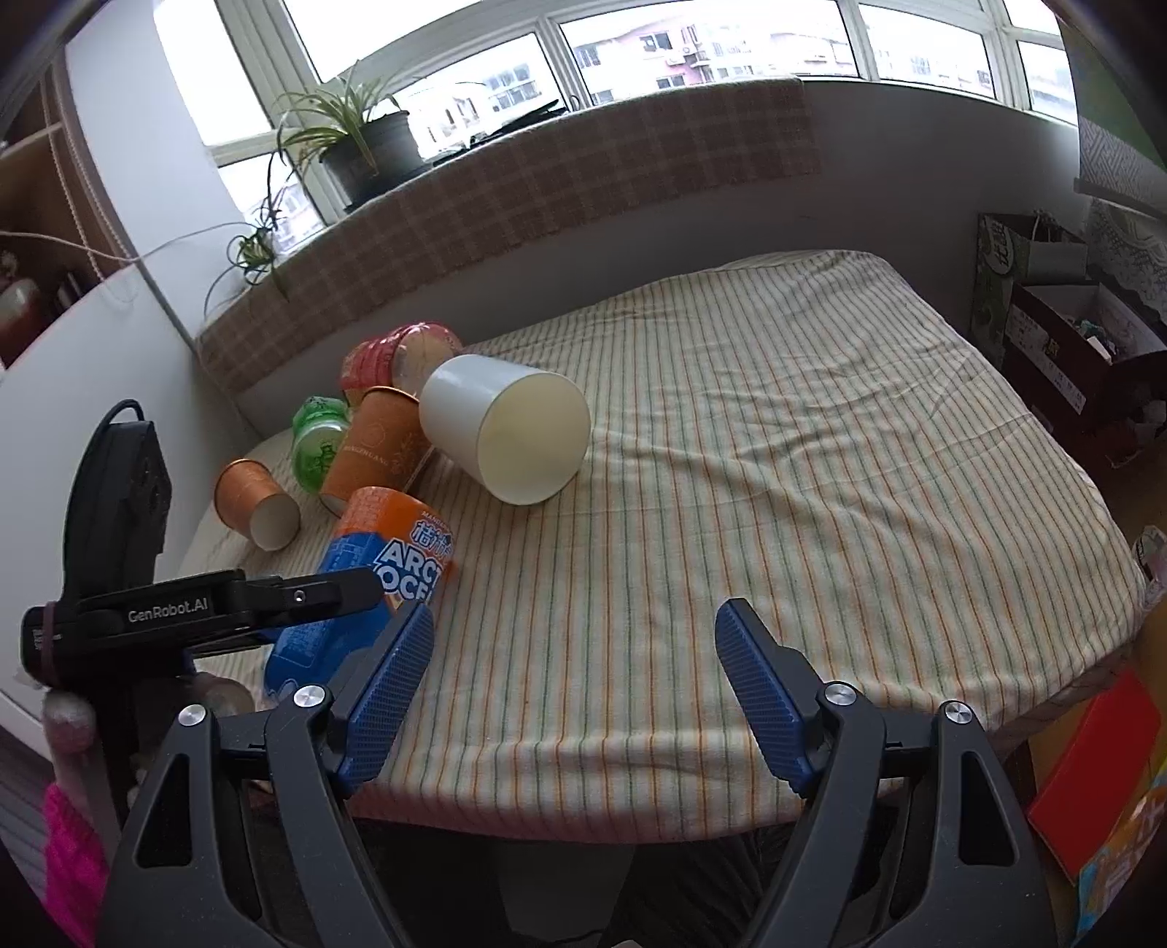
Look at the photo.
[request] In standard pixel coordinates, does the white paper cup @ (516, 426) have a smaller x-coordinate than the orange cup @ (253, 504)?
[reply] No
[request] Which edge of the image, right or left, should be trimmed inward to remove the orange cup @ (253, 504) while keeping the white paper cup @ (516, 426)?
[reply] Left
